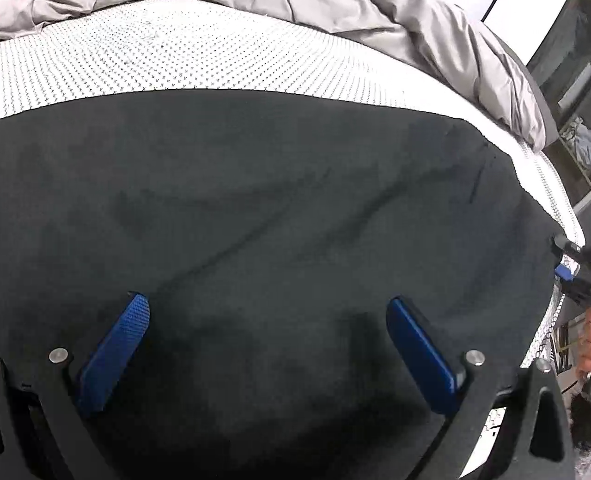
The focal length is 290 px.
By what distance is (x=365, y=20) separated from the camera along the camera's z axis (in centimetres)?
44.9

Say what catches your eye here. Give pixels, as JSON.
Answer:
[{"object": "black pants", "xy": [229, 219]}, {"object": "honeycomb-pattern mattress", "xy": [164, 57]}]

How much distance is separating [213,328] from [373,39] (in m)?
0.621

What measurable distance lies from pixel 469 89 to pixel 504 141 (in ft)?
0.516

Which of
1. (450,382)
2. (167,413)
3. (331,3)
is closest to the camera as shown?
(450,382)

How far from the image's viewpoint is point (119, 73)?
0.686ft

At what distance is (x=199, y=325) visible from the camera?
0.398 ft

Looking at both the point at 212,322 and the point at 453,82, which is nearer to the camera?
the point at 212,322

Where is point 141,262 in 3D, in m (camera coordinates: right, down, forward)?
(-0.078, 0.013, 0.130)

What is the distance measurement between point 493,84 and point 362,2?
1.244 feet

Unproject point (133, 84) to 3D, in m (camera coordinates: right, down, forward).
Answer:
(-0.152, -0.147, 0.208)

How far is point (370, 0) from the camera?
46.1 cm

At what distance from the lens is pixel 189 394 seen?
0.335 feet

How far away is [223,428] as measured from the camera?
0.097 metres

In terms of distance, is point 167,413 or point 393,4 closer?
point 167,413

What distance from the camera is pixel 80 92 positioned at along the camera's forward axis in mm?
180

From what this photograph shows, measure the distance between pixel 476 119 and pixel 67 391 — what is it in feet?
2.474

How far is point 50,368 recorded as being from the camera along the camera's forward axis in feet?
0.172
